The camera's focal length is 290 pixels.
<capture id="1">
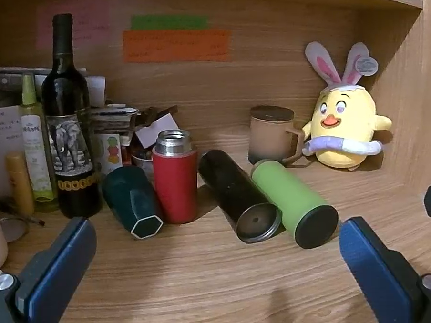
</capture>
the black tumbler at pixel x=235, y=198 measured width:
2.3 in
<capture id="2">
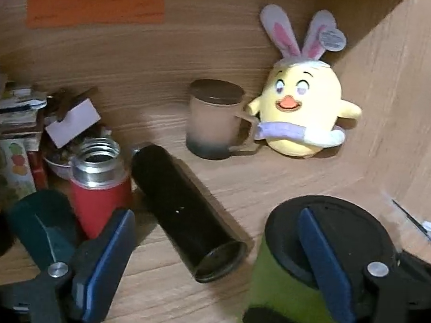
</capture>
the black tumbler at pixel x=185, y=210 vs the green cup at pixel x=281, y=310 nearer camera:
the green cup
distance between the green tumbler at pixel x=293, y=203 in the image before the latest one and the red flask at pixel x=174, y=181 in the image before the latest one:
6.2 in
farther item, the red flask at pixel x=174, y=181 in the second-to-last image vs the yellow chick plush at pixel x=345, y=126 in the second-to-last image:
the yellow chick plush
